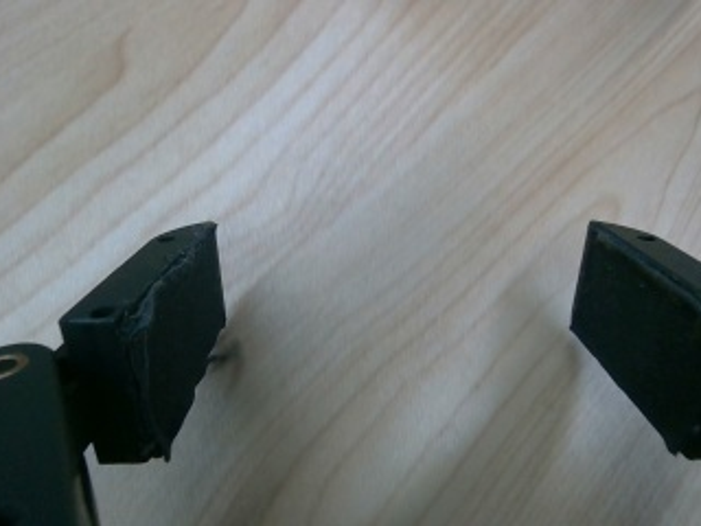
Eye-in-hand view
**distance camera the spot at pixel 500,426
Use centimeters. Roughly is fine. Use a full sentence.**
The distance between the lens and the spot at pixel 500,426 is 10 centimeters.

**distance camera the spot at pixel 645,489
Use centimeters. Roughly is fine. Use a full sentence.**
The distance between the lens and the spot at pixel 645,489 is 9 centimeters.

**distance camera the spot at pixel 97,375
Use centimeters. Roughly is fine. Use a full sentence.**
The distance between the lens and the spot at pixel 97,375 is 6 centimeters.

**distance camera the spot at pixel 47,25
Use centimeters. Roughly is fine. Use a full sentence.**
The distance between the lens and the spot at pixel 47,25 is 14 centimeters.

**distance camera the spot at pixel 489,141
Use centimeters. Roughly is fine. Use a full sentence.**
The distance between the lens and the spot at pixel 489,141 is 12 centimeters.

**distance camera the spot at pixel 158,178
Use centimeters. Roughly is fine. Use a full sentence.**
The distance between the lens and the spot at pixel 158,178 is 12 centimeters.

